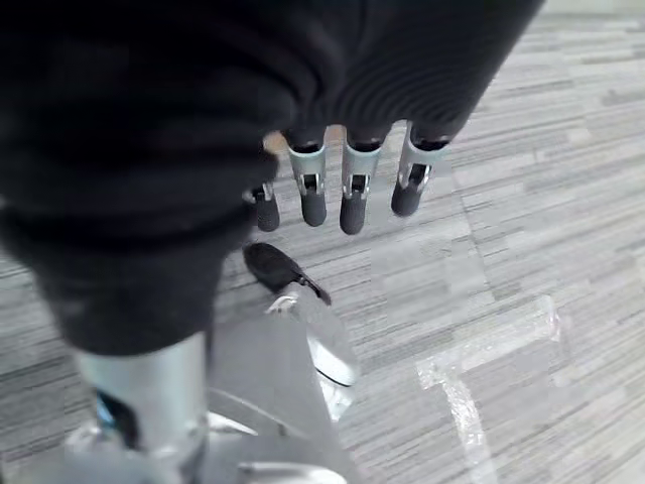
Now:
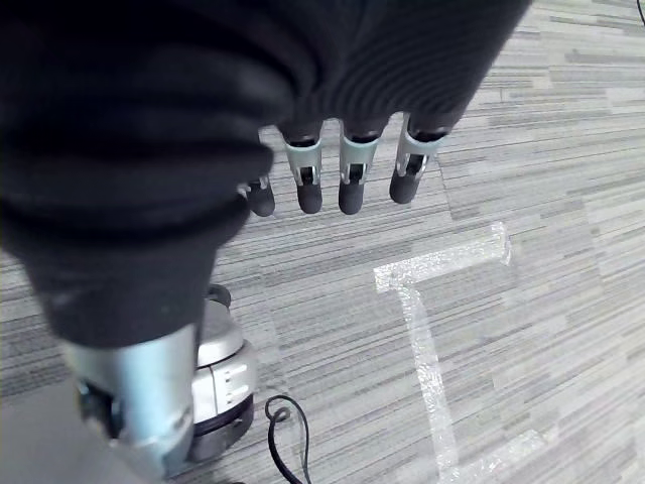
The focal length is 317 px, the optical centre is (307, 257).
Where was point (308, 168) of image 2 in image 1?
on the gripper
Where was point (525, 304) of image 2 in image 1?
[580, 380]
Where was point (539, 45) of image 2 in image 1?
[572, 96]
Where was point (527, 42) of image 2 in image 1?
[559, 93]
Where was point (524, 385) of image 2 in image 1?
[584, 469]
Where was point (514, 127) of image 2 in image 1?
[552, 189]
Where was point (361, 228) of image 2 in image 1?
[399, 321]
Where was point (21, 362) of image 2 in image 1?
out of view
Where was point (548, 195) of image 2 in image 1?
[596, 256]
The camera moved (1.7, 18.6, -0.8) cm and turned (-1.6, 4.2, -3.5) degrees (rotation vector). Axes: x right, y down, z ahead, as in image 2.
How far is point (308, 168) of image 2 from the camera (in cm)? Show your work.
Match in image 1: it moves with the camera, so can't triangulate
Depth ≈ 18.2 cm
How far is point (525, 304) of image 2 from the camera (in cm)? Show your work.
Match in image 1: (580, 380)
Lens distortion: small
With the camera's turn undone = (580, 380) rotated by (1.6, -4.2, 3.5) degrees = (532, 378)
Shift in y = 378 − 304 = 74 px
Pixels from centre = 378 − 257 = 121 px
Depth = (focal length × move down − pixels from centre × move ahead) / shift = (317 × 18.6 − 121 × (-0.8)) / 74 = (5896.2 − (-96.8)) / 74 = 5993 / 74 = 81.0 cm
